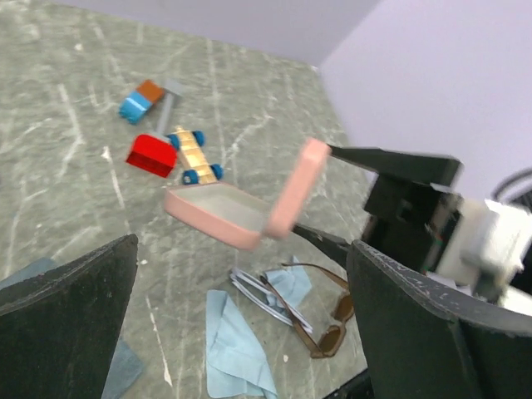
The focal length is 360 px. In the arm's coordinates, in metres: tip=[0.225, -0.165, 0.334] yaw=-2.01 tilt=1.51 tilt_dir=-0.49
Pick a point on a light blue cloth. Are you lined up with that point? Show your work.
Light blue cloth: pixel (293, 283)
Spot straight below the gripper: (73, 362)
Error right in the image ≈ 0.284 m
Error up in the image ≈ 0.145 m
Image right, in the arm's axes = (cos(yaw), sin(yaw)) = (cos(-2.01), sin(-2.01)) = (-0.425, -0.905)
Image up, in the arm's axes = (-sin(yaw), cos(yaw)) = (0.905, -0.425)
Move = error right × image right + error up × image up = 0.284 × (-0.425, -0.905) + 0.145 × (0.905, -0.425) = (0.011, -0.319) m
New position = tip + move = (0.225, -0.165) + (0.011, -0.319) = (0.236, -0.484) m
Distance to move = √(0.011² + (-0.319)²) = 0.319 m
Lined up (within 0.02 m)? 0.319 ≥ 0.02, so no
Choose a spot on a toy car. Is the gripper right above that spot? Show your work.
Toy car: pixel (192, 155)
Spot straight below the gripper: (73, 362)
Error right in the image ≈ 0.085 m
Error up in the image ≈ 0.305 m
Image right, in the arm's axes = (cos(yaw), sin(yaw)) = (cos(-2.01), sin(-2.01)) = (-0.425, -0.905)
Image up, in the arm's axes = (-sin(yaw), cos(yaw)) = (0.905, -0.425)
Move = error right × image right + error up × image up = 0.085 × (-0.425, -0.905) + 0.305 × (0.905, -0.425) = (0.240, -0.207) m
New position = tip + move = (0.225, -0.165) + (0.240, -0.207) = (0.465, -0.372) m
Distance to move = √(0.240² + (-0.207)²) = 0.317 m
Lined up (within 0.02 m)? 0.317 ≥ 0.02, so no
